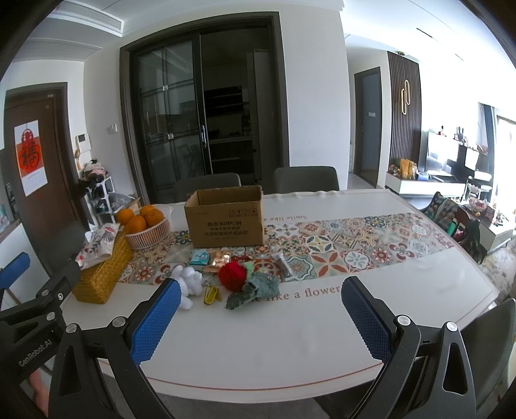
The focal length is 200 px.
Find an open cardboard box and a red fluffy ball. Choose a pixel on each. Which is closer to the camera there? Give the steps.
Open cardboard box: pixel (225, 217), depth ≈ 57.3 cm
Red fluffy ball: pixel (233, 275), depth ≈ 45.2 cm
Comparison: 45.2 < 57.3
Answer: red fluffy ball
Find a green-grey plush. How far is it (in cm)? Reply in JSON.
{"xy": [254, 289], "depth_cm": 39.3}
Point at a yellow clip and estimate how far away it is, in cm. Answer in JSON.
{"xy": [211, 295], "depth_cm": 44.1}
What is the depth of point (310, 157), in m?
1.713
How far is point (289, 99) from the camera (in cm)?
145.0
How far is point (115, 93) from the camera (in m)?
1.255
